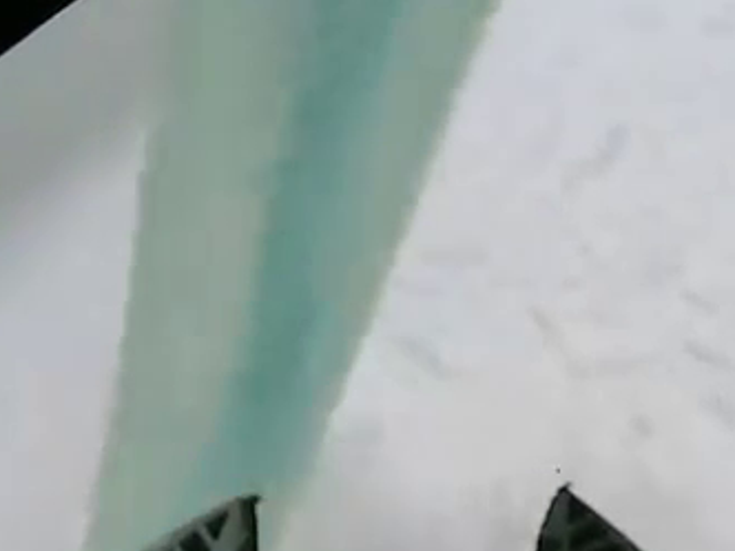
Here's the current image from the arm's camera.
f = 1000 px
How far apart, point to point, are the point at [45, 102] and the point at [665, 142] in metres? 0.247 m
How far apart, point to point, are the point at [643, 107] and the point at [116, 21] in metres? 0.228 m
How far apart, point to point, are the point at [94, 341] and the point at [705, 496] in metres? 0.192 m
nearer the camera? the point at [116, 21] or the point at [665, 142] the point at [665, 142]
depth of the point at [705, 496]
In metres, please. 0.228 m
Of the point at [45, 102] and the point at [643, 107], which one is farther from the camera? the point at [45, 102]
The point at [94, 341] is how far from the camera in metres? 0.321 m
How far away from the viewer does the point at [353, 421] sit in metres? 0.275 m
